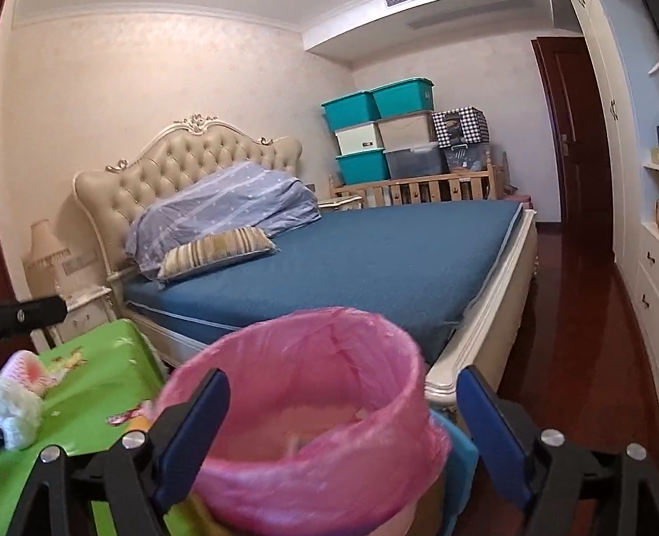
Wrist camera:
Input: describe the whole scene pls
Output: It's a bedroom with a cream, ornate bed covered by a blue sheet, with a striped pillow and some bluish-grey bedding near the headboard. Storage boxes are piled up at the far side, and there's a dark wooden door and a reddish-brown floor on the right. Up close, dark gripper jaws sit on either side of a container lined with a pink plastic bag, next to a bright green surface.
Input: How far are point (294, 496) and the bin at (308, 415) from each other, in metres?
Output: 0.23
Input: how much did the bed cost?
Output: Can't tell the price from a photo.
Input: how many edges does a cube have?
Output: 12 edges
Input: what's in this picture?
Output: A bedroom with a large tufted-headboard bed, stacked storage boxes behind it, and a pink-bag-lined container in front of a pair of gripper jaws.
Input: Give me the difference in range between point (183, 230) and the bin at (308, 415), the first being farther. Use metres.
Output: 1.33
